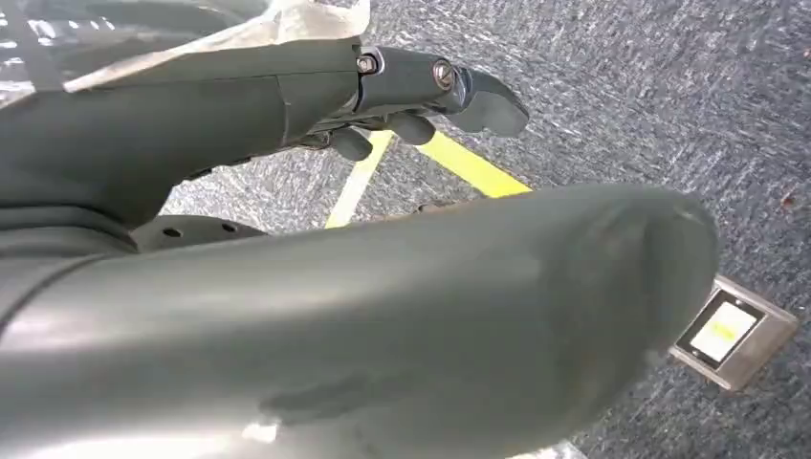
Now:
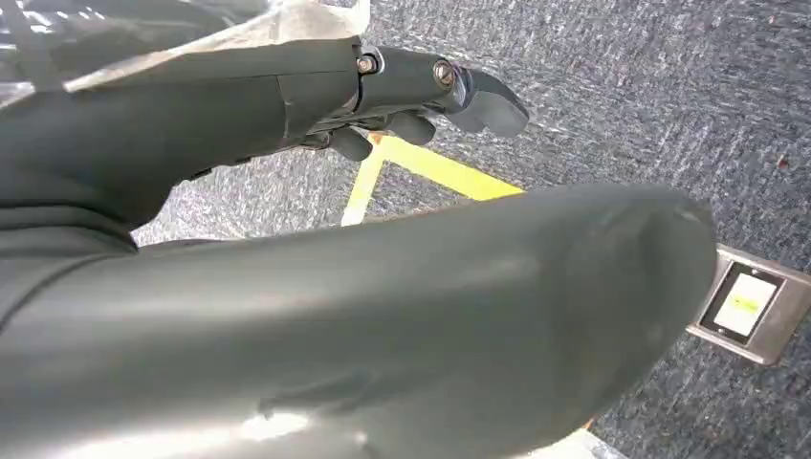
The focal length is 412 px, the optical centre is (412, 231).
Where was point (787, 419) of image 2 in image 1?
[741, 443]
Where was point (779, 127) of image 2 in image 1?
[792, 164]
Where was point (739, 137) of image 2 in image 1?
[750, 168]
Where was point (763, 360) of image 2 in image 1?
[730, 386]
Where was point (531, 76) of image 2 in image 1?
[553, 73]
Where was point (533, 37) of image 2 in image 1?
[562, 32]
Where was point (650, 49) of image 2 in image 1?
[679, 63]
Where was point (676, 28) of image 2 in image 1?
[709, 45]
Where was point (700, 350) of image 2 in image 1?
[672, 368]
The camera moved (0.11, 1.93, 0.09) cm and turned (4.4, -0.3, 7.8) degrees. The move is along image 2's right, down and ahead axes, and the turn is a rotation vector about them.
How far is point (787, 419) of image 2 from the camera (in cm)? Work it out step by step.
Match in image 1: (741, 443)
Lens distortion: small
With the camera's turn undone = (741, 443) rotated by (-4.4, 0.3, -7.8) degrees = (787, 436)
Shift in y = 436 − 419 = 17 px
Pixels from centre = 436 − 231 = 205 px
Depth = (focal length × move down − pixels from centre × move ahead) ÷ shift = (412 × 1.93 − 205 × 0.09) ÷ 17 = (795.16 − 18.45) ÷ 17 = 776.71 ÷ 17 = 45.7 cm
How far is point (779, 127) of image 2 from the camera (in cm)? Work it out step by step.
Match in image 1: (792, 164)
Lens distortion: small
With the camera's turn undone = (792, 164) rotated by (-4.4, 0.3, -7.8) degrees = (780, 145)
Shift in y = 145 − 127 = 18 px
Pixels from centre = 145 − 231 = -86 px
Depth = (focal length × move down − pixels from centre × move ahead) ÷ shift = (412 × 1.93 − (-86) × 0.09) ÷ 18 = (795.16 − (-7.74)) ÷ 18 = 802.9 ÷ 18 = 44.6 cm
